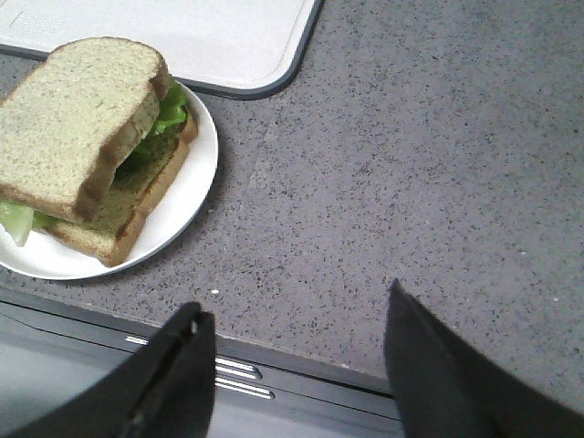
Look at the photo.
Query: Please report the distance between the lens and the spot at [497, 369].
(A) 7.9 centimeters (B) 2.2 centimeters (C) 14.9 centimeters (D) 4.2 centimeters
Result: A
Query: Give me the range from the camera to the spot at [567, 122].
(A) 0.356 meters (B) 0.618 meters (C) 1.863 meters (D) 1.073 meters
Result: A
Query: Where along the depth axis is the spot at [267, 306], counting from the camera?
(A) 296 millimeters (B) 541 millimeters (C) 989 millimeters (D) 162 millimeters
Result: A
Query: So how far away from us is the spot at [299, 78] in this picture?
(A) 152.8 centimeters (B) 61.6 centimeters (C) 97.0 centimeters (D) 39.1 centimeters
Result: D
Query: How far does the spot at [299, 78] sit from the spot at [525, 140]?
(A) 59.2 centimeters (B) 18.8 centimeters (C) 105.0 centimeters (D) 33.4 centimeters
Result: B
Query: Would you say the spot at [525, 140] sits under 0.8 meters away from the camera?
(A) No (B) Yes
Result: B
